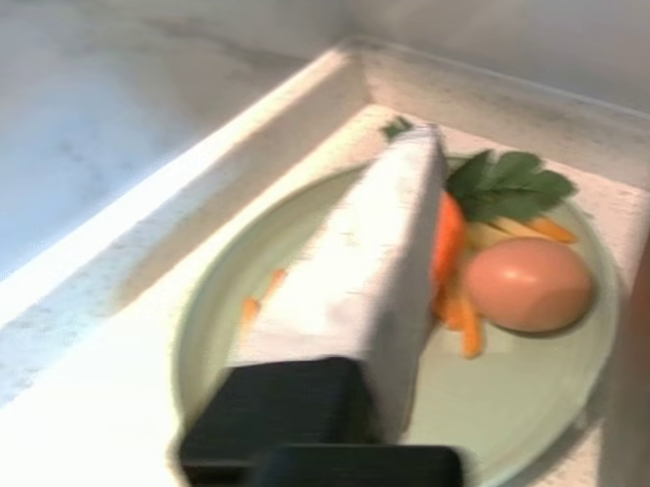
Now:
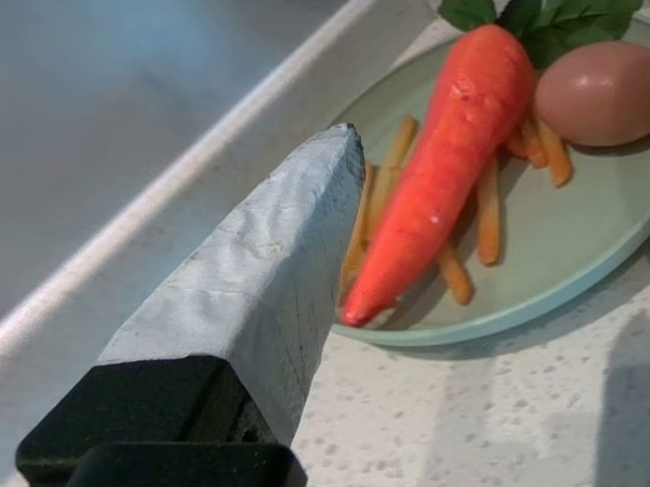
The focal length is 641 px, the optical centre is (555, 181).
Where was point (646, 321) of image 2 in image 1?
out of view
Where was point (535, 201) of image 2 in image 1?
[445, 366]
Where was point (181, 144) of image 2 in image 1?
[85, 214]
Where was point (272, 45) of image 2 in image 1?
[203, 118]
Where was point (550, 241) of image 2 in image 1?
[454, 419]
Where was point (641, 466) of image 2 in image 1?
out of view
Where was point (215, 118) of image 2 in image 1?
[126, 189]
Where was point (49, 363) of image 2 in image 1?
out of view
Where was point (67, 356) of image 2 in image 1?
out of view
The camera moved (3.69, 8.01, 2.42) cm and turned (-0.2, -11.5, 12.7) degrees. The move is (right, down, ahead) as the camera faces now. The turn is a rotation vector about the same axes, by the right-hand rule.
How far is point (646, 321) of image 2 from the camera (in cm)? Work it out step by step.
Same point in image 1: out of view, so can't triangulate
Depth ≈ 20.8 cm
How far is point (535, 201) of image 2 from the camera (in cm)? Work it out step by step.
Same point in image 1: (445, 366)
Lens distortion: small
With the camera's turn undone = (445, 366) rotated by (0.2, 11.5, -12.7) degrees = (616, 368)
Parallax in y = 368 − 201 = 167 px
Pixels from centre = 368 − 181 = 187 px
Depth = (focal length × move down − pixels from centre × move ahead) ÷ parallax = (641 × 8.01 − 187 × 2.42) ÷ 167 = (5134.41 − 452.54) ÷ 167 = 4681.87 ÷ 167 = 28.0 cm
